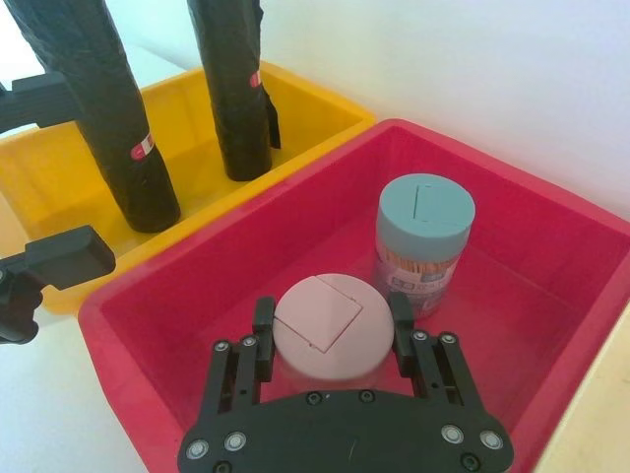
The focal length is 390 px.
What's nearer the camera in this picture, the pink-lidded jar at (325, 343) or pixel (79, 39)?
Answer:
The pink-lidded jar at (325, 343).
What's nearer the camera in this picture, pixel (35, 226) or pixel (226, 221)?
Answer:
Pixel (226, 221).
What's nearer the camera in this picture, pixel (466, 392) or pixel (369, 299)?
Answer:
Pixel (466, 392).
